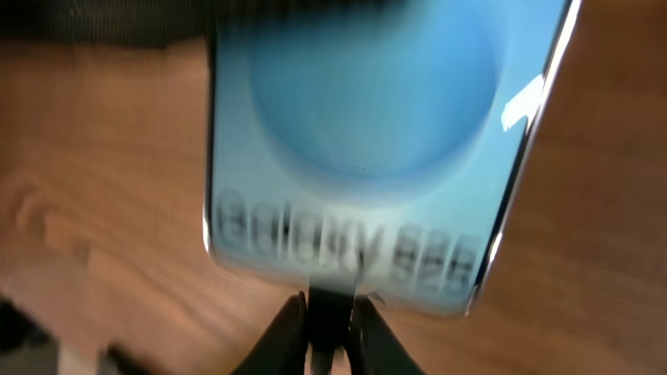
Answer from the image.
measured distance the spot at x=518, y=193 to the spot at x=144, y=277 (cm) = 39.7
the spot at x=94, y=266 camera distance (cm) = 44.5
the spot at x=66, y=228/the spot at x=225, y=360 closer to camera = spot at x=225, y=360
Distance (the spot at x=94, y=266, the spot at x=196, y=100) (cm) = 28.6
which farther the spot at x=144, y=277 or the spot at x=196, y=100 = spot at x=144, y=277
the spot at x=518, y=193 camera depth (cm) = 20.7
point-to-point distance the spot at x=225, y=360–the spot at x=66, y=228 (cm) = 31.9
